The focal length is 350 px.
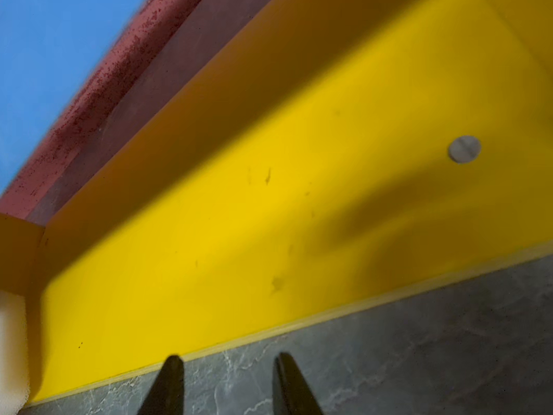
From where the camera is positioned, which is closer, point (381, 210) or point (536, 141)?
point (536, 141)

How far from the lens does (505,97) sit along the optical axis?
5.14 inches

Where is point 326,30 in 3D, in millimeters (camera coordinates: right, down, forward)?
(27, -92, 192)

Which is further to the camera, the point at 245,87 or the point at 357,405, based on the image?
the point at 245,87

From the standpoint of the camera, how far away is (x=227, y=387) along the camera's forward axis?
0.181 meters

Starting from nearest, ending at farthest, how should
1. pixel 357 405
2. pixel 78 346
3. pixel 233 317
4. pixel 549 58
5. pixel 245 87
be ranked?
pixel 549 58 < pixel 357 405 < pixel 233 317 < pixel 245 87 < pixel 78 346

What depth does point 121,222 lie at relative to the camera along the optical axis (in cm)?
28.1

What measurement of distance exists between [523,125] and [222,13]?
0.869 feet

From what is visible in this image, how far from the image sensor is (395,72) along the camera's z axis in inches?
6.20

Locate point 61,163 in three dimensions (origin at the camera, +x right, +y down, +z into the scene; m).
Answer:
(-0.349, -0.066, 0.517)

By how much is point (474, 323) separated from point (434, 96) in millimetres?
77

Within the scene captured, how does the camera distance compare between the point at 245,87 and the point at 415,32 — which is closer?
the point at 415,32

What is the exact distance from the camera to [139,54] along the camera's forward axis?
40.8 cm

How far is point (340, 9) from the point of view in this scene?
0.190 meters

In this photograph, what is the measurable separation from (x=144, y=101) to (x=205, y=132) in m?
0.170

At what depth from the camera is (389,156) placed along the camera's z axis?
0.491 feet

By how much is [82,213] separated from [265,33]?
258mm

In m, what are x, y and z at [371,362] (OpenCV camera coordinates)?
(0.033, 0.053, 0.143)

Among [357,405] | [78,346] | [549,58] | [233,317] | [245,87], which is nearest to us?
[549,58]

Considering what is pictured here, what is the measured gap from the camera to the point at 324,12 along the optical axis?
198 millimetres

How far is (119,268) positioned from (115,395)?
0.080 m

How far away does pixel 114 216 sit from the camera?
0.965 ft

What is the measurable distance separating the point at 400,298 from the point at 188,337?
0.114m
